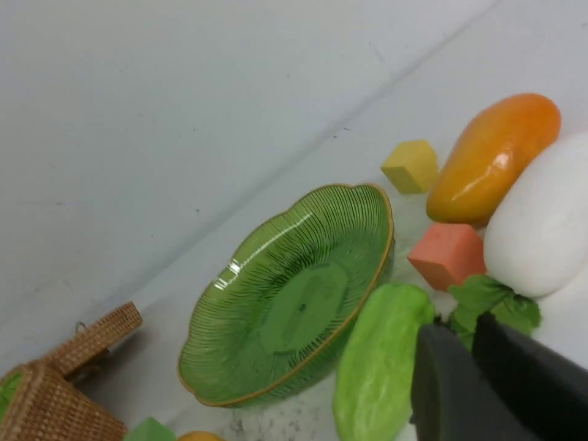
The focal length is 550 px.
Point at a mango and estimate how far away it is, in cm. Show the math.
Pixel: (513, 129)
Opposite edges: (438, 221), (541, 96)
Size in the image = √((541 - 438)² + (221 - 96)²) = 162 px
Actual size ≈ 11.8 cm
Distance from the camera = focal length × actual size / size in the image = 550 × 11.8 / 162 = 40.1 cm
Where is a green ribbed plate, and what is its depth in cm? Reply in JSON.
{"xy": [278, 305], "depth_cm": 55.6}
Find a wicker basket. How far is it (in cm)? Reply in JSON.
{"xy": [52, 414], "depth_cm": 53.0}
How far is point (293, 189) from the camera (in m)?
0.743
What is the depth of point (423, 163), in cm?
50.8
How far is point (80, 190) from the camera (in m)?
0.843
